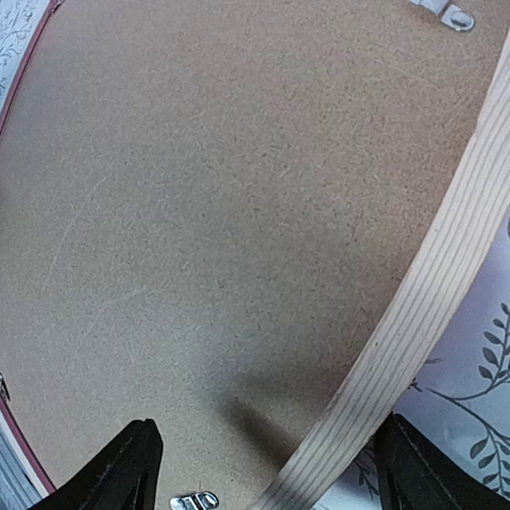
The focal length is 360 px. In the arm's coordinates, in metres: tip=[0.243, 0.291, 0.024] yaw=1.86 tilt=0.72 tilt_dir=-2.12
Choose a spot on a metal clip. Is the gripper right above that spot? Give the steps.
Metal clip: at (452, 15)
Where the gripper would land: (288, 422)
Offset right in the picture ≈ 0.062 m
Offset up in the picture ≈ 0.124 m
Picture right, in the arm's axes = (cos(yaw), sin(yaw)) = (cos(1.86), sin(1.86)) = (-0.285, 0.958)
Picture up, in the arm's axes = (-sin(yaw), cos(yaw)) = (-0.958, -0.285)
Move = offset right × picture right + offset up × picture up = 0.062 × (-0.285, 0.958) + 0.124 × (-0.958, -0.285) = (-0.136, 0.024) m
Goal = tip + move = (0.243, 0.291) + (-0.136, 0.024) = (0.107, 0.315) m
Length of the move = √((-0.136)² + 0.024²) = 0.138 m
Lined up (within 0.02 m)? 0.138 ≥ 0.02, so no
